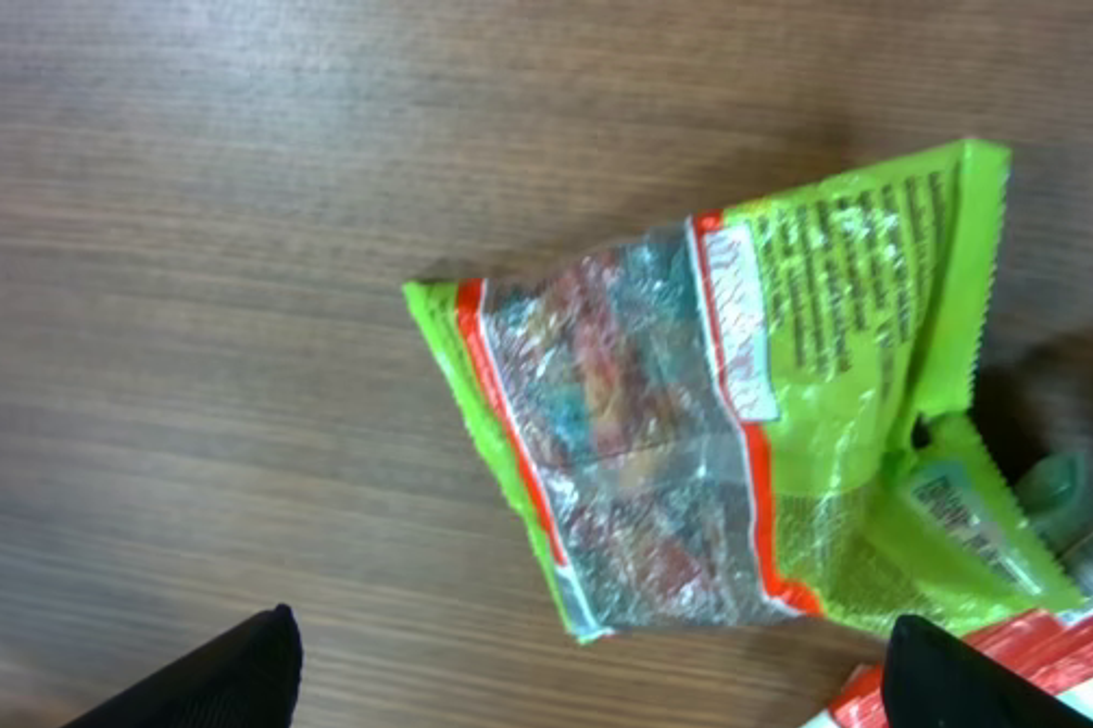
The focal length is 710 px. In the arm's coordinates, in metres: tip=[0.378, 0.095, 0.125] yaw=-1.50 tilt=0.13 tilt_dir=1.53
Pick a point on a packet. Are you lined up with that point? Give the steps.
Packet: pixel (700, 381)
Spot straight below the gripper: (645, 362)
Offset right in the picture ≈ 0.015 m
Offset up in the picture ≈ -0.002 m
Picture right, in the arm's axes = (cos(yaw), sin(yaw)) = (cos(-1.50), sin(-1.50)) = (0.071, -0.997)
Picture up, in the arm's axes = (-sin(yaw), cos(yaw)) = (0.997, 0.071)
Move = offset right × picture right + offset up × picture up = 0.015 × (0.071, -0.997) + (-0.002) × (0.997, 0.071) = (-0.001, -0.015) m
Target = tip + move = (0.378, 0.095) + (-0.001, -0.015) = (0.377, 0.080) m
Distance to move = √((-0.001)² + (-0.015)²) = 0.015 m
Lined up (within 0.02 m)? 0.015 < 0.02, so yes
